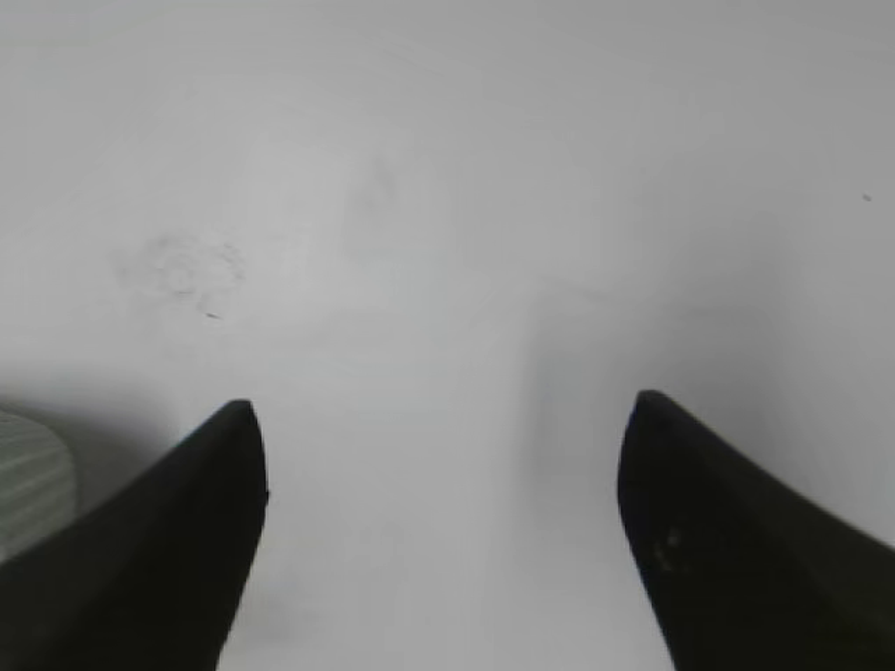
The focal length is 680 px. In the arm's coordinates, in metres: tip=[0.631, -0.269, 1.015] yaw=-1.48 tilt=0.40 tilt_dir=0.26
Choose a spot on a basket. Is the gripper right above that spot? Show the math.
Basket: pixel (28, 477)
Where the gripper would land: (467, 344)
Gap right in the image ≈ -0.211 m
Gap up in the image ≈ -0.062 m
Image right, in the arm's axes = (cos(yaw), sin(yaw)) = (cos(-1.48), sin(-1.48)) = (0.091, -0.996)
Image up, in the arm's axes = (-sin(yaw), cos(yaw)) = (0.996, 0.091)
Move = gap right × image right + gap up × image up = -0.211 × (0.091, -0.996) + (-0.062) × (0.996, 0.091) = (-0.081, 0.205) m
Goal = tip + move = (0.631, -0.269) + (-0.081, 0.205) = (0.550, -0.064) m
Distance to move = √((-0.081)² + 0.205²) = 0.220 m
Lined up (within 0.02 m)? 0.220 ≥ 0.02, so no
